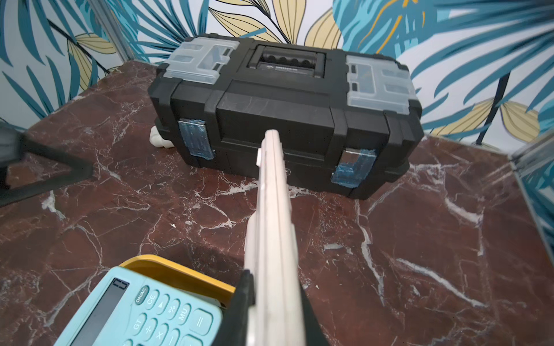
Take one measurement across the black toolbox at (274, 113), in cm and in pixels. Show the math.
True size ≈ 38.2 cm
Opposite edges: (150, 98), (424, 133)
Size in the image = sqrt((424 - 150)^2 + (133 - 98)^2) = 276 px
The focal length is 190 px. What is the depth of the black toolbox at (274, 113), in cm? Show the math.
Distance = focal length * true size / size in the image = 190 * 38.2 / 276 = 26.3 cm
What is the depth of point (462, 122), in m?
0.48
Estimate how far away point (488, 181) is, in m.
0.42
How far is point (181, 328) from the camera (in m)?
0.20
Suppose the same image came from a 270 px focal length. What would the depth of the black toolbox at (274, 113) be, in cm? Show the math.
Distance = focal length * true size / size in the image = 270 * 38.2 / 276 = 37.4 cm
